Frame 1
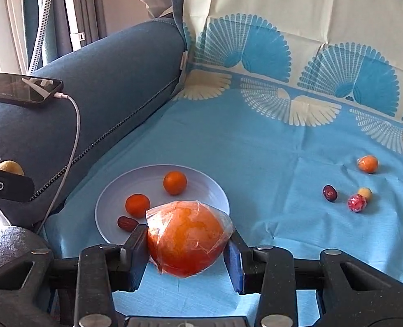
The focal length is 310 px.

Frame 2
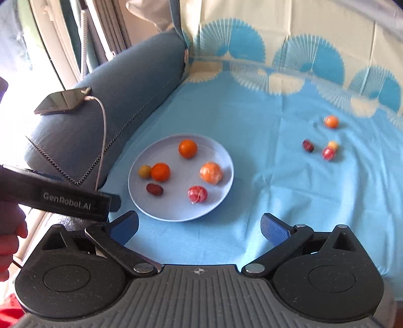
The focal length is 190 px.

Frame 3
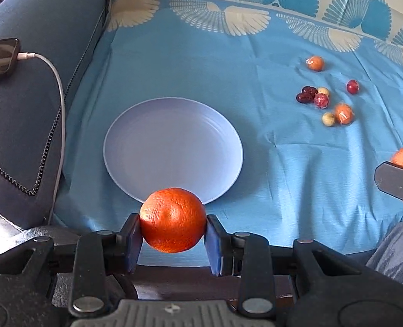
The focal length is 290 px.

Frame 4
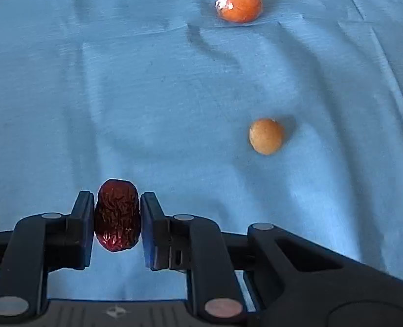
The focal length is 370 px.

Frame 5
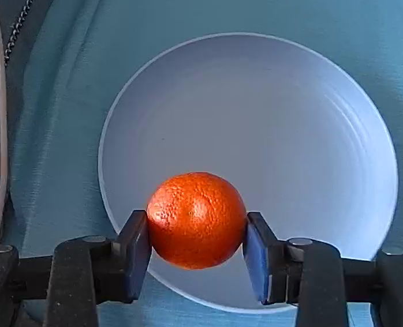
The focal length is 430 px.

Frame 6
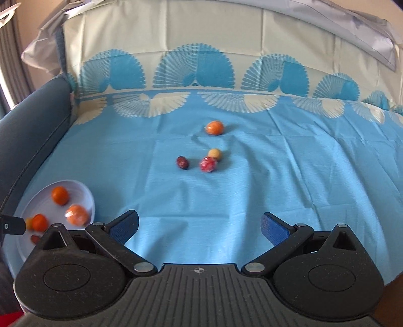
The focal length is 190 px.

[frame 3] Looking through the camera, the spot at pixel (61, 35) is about 39.8 cm away.
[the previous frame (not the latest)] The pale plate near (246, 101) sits 31.1 cm from the camera.
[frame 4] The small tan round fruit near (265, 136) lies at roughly 26.6 cm from the camera.
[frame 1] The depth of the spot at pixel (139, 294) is 36.9 cm.
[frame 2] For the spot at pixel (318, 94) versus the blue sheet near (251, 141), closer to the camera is the blue sheet near (251, 141).
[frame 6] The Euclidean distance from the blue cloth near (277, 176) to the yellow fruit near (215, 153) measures 13.2 cm.
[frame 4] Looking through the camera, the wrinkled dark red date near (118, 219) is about 14.0 cm away.
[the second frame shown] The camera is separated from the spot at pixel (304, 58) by 49.6 cm.
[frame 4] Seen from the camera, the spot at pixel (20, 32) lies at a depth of 25.7 cm.
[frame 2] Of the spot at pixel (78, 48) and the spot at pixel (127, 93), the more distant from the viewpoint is the spot at pixel (78, 48).
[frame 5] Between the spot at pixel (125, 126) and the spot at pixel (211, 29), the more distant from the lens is the spot at pixel (211, 29).
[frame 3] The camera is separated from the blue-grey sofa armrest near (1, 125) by 26.4 cm.
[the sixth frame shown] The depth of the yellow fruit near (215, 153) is 37.9 cm.
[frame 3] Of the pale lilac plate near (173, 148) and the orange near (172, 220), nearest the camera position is the orange.
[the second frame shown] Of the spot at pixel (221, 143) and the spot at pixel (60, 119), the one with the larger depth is the spot at pixel (221, 143).
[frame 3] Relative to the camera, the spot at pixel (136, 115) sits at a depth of 44.2 cm.
